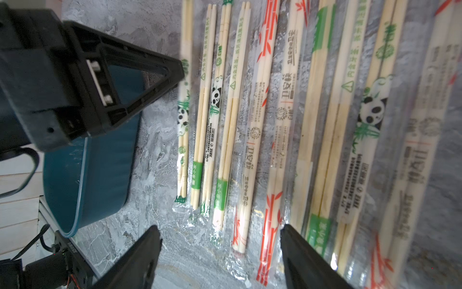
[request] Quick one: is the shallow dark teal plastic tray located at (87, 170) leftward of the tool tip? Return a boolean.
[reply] true
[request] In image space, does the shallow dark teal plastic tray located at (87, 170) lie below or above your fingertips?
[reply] above
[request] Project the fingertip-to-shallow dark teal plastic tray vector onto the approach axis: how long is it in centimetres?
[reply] about 8.6 cm
